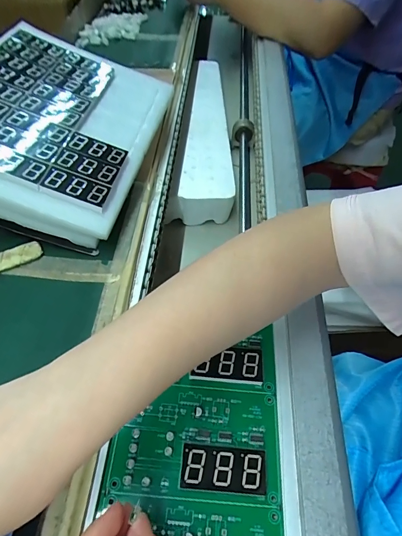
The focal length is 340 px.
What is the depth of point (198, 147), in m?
0.581
